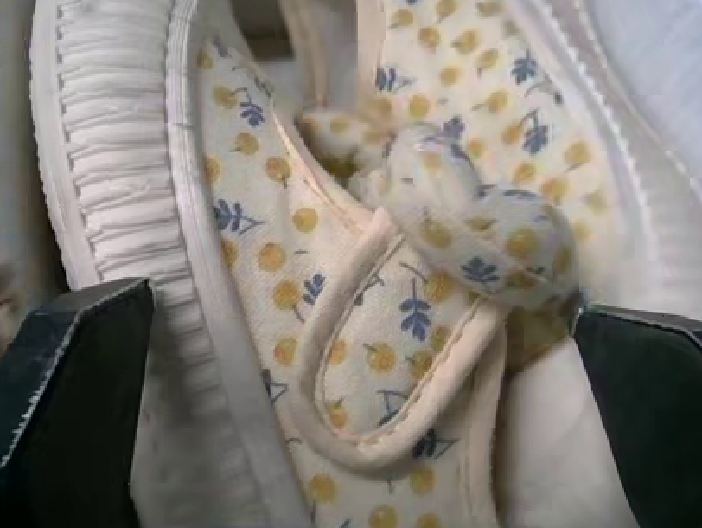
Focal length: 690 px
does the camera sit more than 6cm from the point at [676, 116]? yes
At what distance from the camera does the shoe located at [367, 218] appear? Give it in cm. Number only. 11.0
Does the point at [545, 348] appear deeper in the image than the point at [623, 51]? no
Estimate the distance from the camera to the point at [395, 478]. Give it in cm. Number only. 10.1
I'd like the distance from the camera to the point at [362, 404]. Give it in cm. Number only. 10.2
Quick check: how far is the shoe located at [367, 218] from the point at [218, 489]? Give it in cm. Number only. 4.7
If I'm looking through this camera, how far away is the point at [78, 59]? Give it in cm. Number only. 10.9
